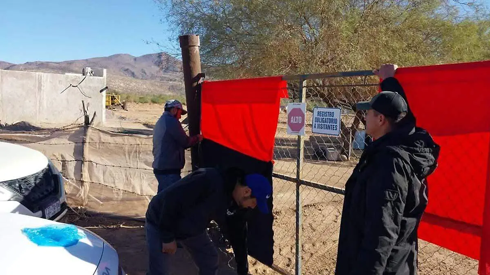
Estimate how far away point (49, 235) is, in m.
2.52
